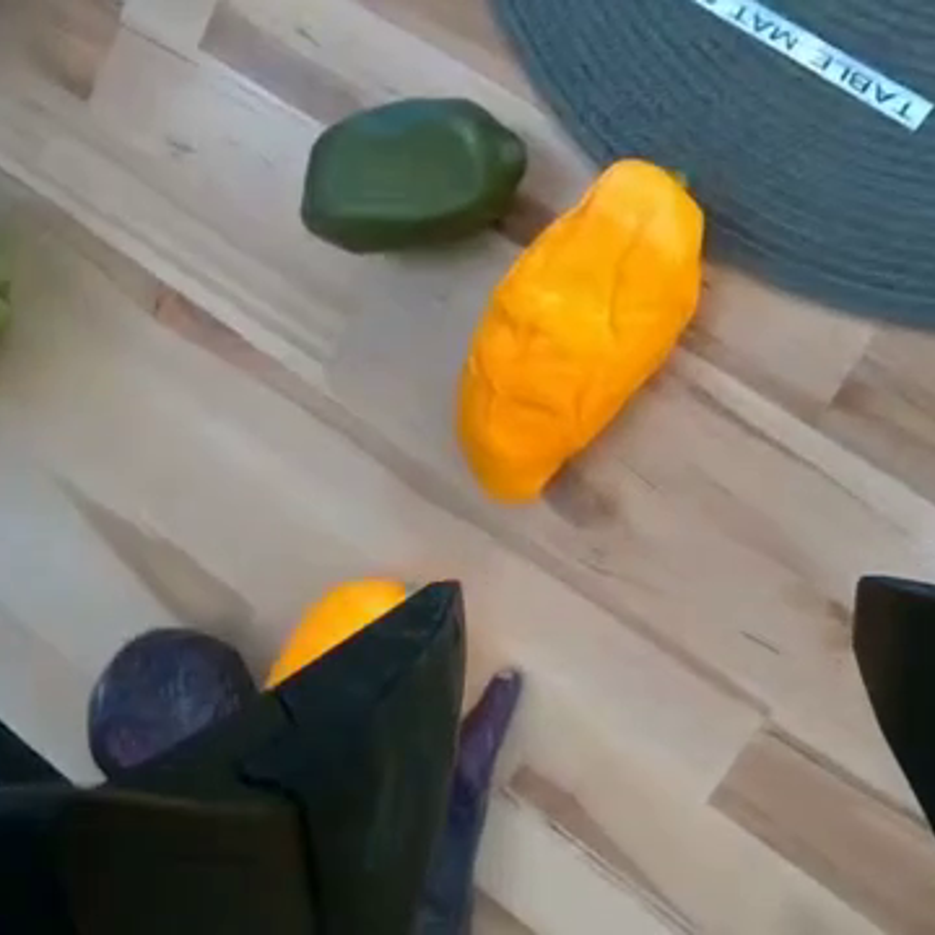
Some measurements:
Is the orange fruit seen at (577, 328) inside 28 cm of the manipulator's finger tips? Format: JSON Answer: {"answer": true}
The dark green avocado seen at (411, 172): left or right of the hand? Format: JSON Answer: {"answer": "left"}
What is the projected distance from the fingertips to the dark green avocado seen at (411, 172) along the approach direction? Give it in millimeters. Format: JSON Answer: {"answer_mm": 187}
